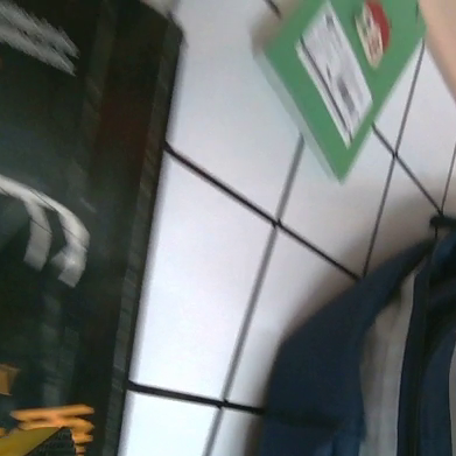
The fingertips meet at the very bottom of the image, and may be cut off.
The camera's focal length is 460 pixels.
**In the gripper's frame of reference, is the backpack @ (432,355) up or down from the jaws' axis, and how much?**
84 mm down

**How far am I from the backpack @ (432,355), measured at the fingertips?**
197 mm

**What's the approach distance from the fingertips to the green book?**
211 mm

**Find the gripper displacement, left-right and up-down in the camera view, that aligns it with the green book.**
33 mm to the right / 69 mm up

